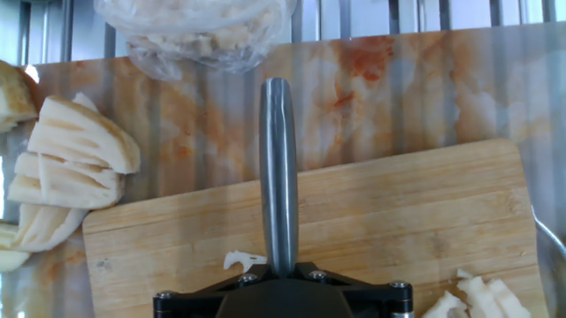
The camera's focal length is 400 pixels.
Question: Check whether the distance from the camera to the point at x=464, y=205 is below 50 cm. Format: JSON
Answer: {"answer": true}

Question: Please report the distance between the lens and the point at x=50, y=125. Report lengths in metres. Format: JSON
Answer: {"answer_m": 0.294}

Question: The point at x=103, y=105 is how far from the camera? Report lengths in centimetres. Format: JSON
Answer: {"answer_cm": 34.3}

